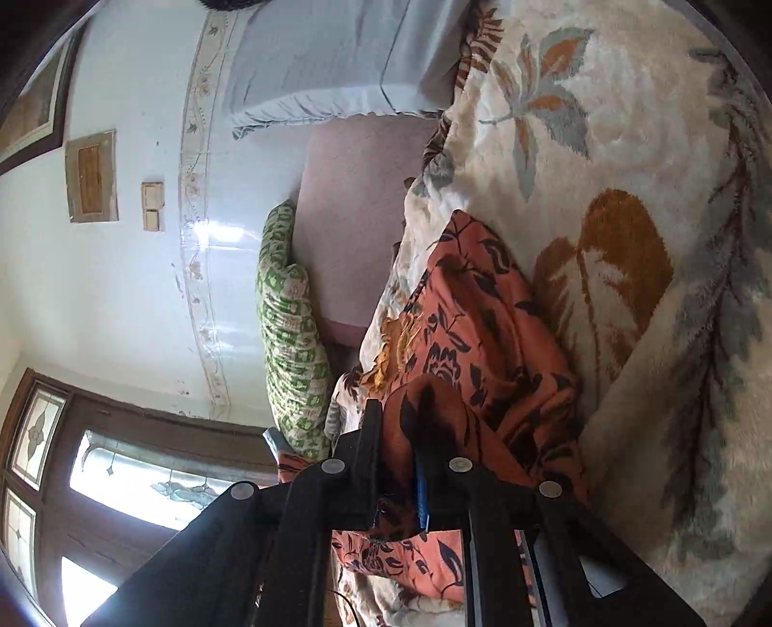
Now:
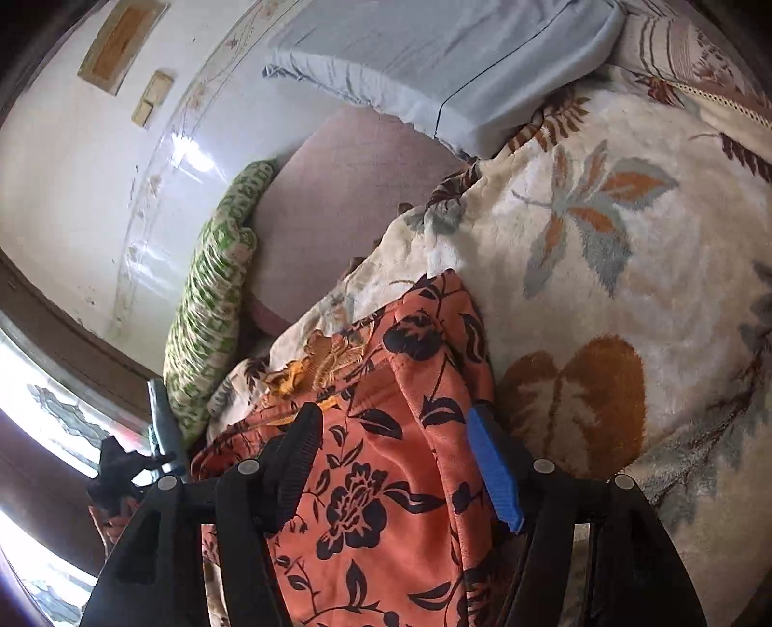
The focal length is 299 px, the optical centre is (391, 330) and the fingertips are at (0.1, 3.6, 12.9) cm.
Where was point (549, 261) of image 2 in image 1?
[530, 159]
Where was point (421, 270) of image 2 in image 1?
[443, 226]
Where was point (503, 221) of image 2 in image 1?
[484, 148]
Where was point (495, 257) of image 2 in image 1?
[490, 181]
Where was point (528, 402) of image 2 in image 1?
[562, 286]
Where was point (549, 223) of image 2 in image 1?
[516, 129]
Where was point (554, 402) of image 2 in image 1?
[583, 276]
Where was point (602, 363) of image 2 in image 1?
[607, 220]
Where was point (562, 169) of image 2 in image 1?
[505, 79]
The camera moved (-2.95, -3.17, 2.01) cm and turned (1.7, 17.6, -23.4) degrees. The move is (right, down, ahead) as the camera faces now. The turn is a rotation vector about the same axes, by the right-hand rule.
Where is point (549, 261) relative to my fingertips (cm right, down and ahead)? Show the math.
Match in image 1: (530, 159)
Lens distortion: too large to triangulate
Depth by eye ~ 19.5 cm
Right of the camera ~ 11.7 cm
Down from the camera ~ -5.1 cm
From the fingertips = (right, down, depth) - fingertips = (11.7, -5.1, 19.5) - (0.1, 3.6, 12.9) = (11.6, -8.7, 6.6) cm
Is that point where the fingertips would close? no
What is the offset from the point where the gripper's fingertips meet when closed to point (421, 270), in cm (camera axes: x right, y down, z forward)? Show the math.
Match in image 1: (443, 226)
Lens distortion: too large to triangulate
Depth by eye ~ 30.8 cm
Right of the camera ~ 3.2 cm
Down from the camera ~ -6.3 cm
From the fingertips = (right, down, depth) - fingertips = (3.2, -6.3, 30.8) - (0.1, 3.6, 12.9) = (3.1, -9.9, 17.9) cm
Is that point where the fingertips would close? no
